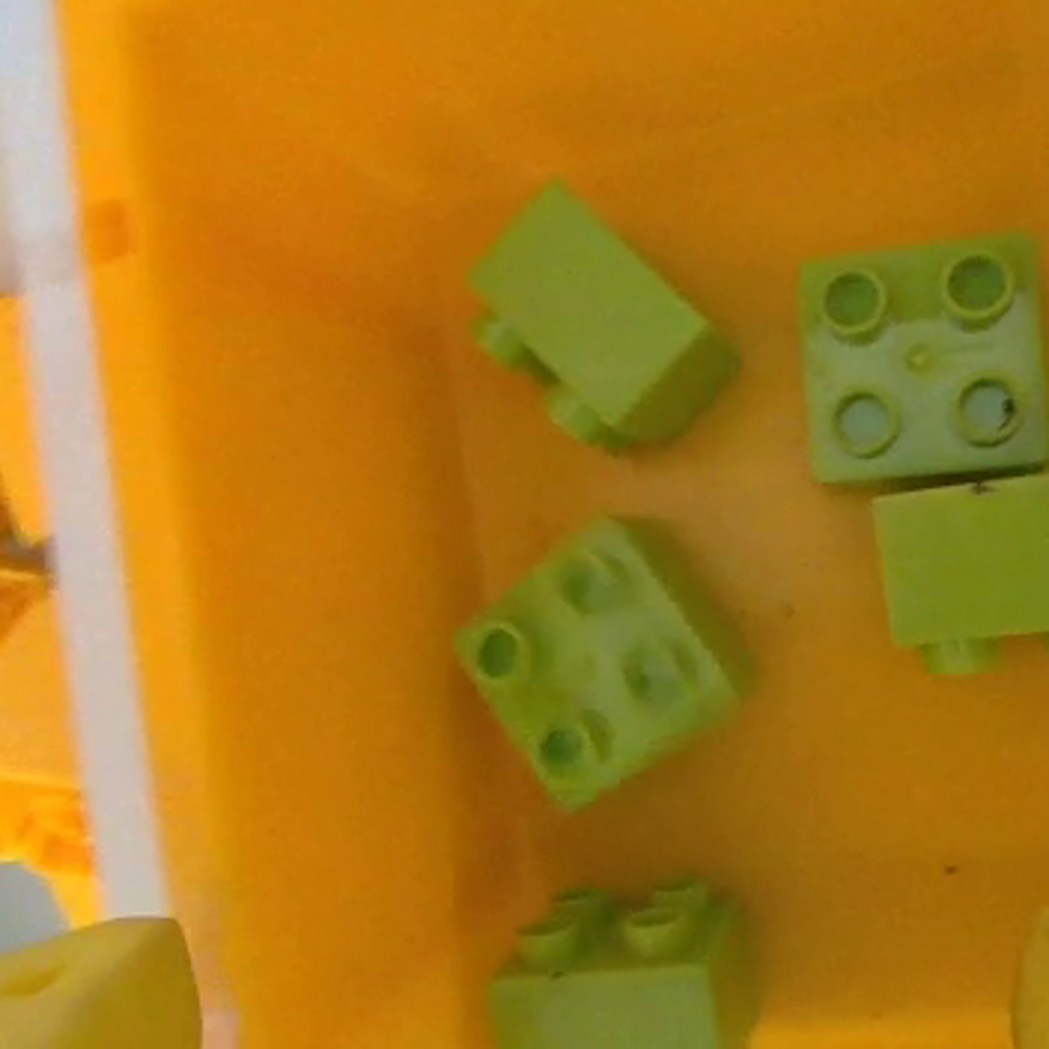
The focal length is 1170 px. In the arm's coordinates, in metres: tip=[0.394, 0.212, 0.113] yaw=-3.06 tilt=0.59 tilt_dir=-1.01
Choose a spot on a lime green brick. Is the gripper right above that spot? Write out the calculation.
Lime green brick: at (618, 1005)
Going straight down, the gripper lands at: (777, 792)
Error right in the picture: about -0.017 m
Error up in the picture: about -0.024 m
Picture right, in the arm's axes = (cos(yaw), sin(yaw)) = (cos(-3.06), sin(-3.06)) = (-0.997, -0.082)
Picture up, in the arm's axes = (-sin(yaw), cos(yaw)) = (0.082, -0.997)
Move = error right * picture right + error up * picture up = -0.017 * (-0.997, -0.082) + (-0.024) * (0.082, -0.997) = (0.015, 0.025) m
Target = tip + move = (0.394, 0.212) + (0.015, 0.025) = (0.409, 0.237) m
Distance to move = sqrt(0.015^2 + 0.025^2) = 0.029 m
Lined up (within 0.02 m)? 0.029 >= 0.02, so no
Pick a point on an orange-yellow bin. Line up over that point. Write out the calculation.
Orange-yellow bin: at (791, 37)
Going straight down, the gripper lands at: (777, 792)
Error right in the picture: about 0.009 m
Error up in the picture: about 0.104 m
Picture right, in the arm's axes = (cos(yaw), sin(yaw)) = (cos(-3.06), sin(-3.06)) = (-0.997, -0.082)
Picture up, in the arm's axes = (-sin(yaw), cos(yaw)) = (0.082, -0.997)
Move = error right * picture right + error up * picture up = 0.009 * (-0.997, -0.082) + 0.104 * (0.082, -0.997) = (0.000, -0.104) m
Target = tip + move = (0.394, 0.212) + (0.000, -0.104) = (0.394, 0.108) m
Distance to move = sqrt(0.000^2 + (-0.104)^2) = 0.104 m
Lined up already (within 0.02 m)? 0.104 >= 0.02, so no
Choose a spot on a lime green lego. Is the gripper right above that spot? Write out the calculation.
Lime green lego: at (585, 320)
Going straight down, the gripper lands at: (777, 792)
Error right in the picture: about -0.020 m
Error up in the picture: about 0.068 m
Picture right, in the arm's axes = (cos(yaw), sin(yaw)) = (cos(-3.06), sin(-3.06)) = (-0.997, -0.082)
Picture up, in the arm's axes = (-sin(yaw), cos(yaw)) = (0.082, -0.997)
Move = error right * picture right + error up * picture up = -0.020 * (-0.997, -0.082) + 0.068 * (0.082, -0.997) = (0.026, -0.066) m
Target = tip + move = (0.394, 0.212) + (0.026, -0.066) = (0.420, 0.146) m
Distance to move = sqrt(0.026^2 + (-0.066)^2) = 0.071 m
Lined up (within 0.02 m)? 0.071 >= 0.02, so no
